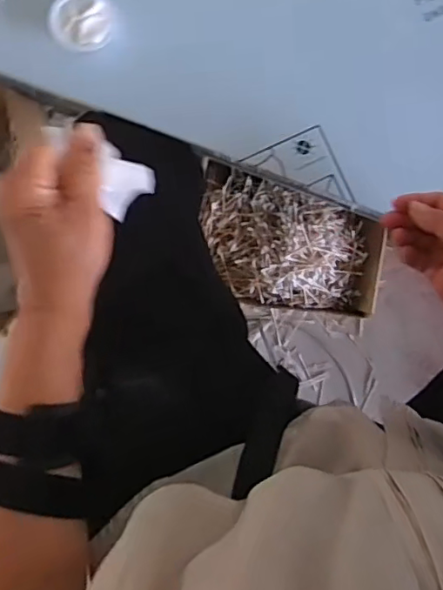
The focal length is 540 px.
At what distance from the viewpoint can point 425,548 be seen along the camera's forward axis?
0.259 meters

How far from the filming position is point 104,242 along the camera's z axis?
1.158 ft

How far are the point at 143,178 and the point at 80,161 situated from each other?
47 millimetres

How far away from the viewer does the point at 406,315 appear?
0.974 m

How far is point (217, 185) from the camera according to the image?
0.925 meters

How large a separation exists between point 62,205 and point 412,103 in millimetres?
371

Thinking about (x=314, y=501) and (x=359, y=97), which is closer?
(x=314, y=501)

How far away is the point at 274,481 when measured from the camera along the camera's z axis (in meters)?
0.323

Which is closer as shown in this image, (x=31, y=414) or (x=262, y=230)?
(x=31, y=414)

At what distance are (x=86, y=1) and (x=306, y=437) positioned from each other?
15.76 inches

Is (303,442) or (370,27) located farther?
(370,27)

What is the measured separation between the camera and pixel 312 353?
3.176 feet

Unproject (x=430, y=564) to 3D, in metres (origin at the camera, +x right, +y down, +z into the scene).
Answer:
(0.093, 0.115, 0.254)

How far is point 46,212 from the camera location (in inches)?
12.95

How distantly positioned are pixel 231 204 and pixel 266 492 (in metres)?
0.659

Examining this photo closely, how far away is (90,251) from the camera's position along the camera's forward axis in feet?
1.139

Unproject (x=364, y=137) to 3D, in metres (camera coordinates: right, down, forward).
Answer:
(0.153, -0.170, 0.548)

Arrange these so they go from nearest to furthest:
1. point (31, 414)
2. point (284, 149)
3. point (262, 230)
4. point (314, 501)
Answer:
point (314, 501)
point (31, 414)
point (284, 149)
point (262, 230)

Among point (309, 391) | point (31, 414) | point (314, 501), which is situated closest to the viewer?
point (314, 501)

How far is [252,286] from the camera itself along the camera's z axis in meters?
0.907

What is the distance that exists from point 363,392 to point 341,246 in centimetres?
26.3

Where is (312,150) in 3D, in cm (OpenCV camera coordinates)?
(8.6, -13.9, 49.5)

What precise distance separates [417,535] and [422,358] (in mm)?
773
